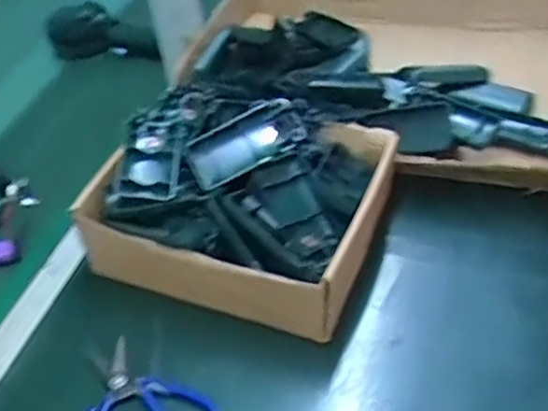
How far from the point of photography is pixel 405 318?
19.82 inches

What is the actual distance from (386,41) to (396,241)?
1.425 ft

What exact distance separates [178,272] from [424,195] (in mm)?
236

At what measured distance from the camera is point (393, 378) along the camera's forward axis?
457 mm

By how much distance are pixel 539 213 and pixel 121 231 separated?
36.0 cm

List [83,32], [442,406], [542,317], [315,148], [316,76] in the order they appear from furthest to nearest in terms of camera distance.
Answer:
[83,32] > [316,76] > [315,148] > [542,317] > [442,406]

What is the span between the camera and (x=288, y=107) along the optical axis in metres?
0.556

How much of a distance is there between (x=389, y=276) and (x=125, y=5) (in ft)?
1.725

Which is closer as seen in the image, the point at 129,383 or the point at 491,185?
the point at 129,383

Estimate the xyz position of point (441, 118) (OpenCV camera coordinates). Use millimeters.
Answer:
(149, -78, 599)

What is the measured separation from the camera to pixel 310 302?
454 mm

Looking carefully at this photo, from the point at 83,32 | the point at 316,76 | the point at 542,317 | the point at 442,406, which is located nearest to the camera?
the point at 442,406

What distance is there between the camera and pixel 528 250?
550mm

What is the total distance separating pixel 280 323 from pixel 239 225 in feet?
0.255

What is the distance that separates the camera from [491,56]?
0.863 meters

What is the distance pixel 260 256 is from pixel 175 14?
0.322 m

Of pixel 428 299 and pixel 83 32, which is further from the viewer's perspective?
pixel 83 32

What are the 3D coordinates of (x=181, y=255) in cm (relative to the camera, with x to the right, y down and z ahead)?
(-6.5, 3.5, 47.0)

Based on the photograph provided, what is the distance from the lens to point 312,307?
458 millimetres

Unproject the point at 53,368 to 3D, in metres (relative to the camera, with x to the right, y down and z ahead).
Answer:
(-0.161, 0.119, 0.481)

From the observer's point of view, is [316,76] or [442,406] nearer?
[442,406]

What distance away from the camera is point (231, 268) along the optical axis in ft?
1.509

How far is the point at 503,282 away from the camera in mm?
521
